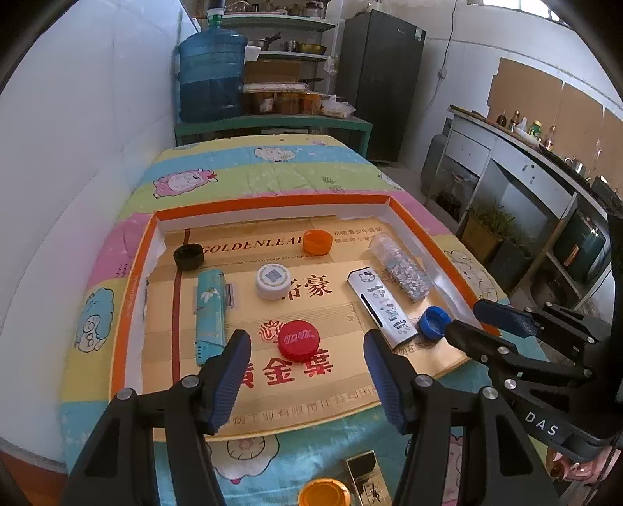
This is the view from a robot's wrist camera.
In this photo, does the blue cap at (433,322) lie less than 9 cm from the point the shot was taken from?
no
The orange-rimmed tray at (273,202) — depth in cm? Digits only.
26.4
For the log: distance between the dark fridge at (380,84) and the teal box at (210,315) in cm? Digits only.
211.8
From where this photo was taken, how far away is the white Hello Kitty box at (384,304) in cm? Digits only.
19.2
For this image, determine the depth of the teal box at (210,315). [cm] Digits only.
16.4
